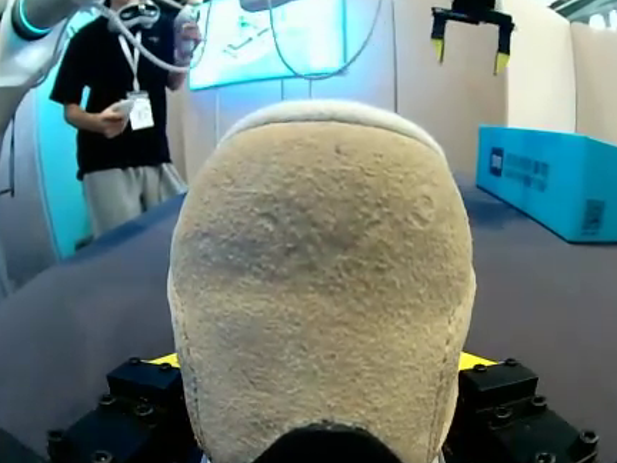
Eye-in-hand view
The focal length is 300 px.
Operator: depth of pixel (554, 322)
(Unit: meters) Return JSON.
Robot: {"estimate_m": 0.155}
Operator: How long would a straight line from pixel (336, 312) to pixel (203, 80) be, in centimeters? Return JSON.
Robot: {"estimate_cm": 205.4}
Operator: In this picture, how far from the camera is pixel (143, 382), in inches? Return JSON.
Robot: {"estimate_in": 2.8}
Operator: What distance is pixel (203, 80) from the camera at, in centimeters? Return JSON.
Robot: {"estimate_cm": 170.6}
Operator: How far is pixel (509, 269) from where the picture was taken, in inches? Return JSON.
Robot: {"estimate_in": 9.3}
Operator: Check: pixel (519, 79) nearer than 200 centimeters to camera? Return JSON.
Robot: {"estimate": true}
